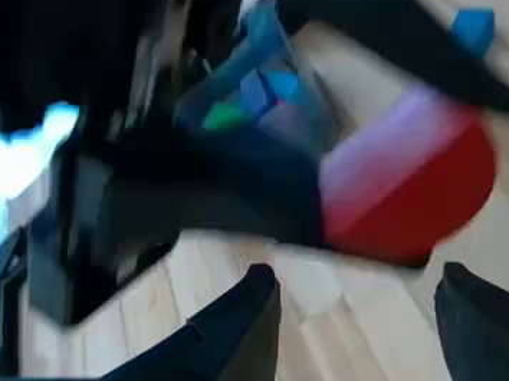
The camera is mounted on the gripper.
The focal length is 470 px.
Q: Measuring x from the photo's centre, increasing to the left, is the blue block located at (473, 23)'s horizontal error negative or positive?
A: Negative.
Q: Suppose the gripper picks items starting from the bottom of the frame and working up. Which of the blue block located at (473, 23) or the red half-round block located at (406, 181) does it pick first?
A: The red half-round block.
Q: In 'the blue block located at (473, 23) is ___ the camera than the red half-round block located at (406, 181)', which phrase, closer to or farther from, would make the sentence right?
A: Farther from.
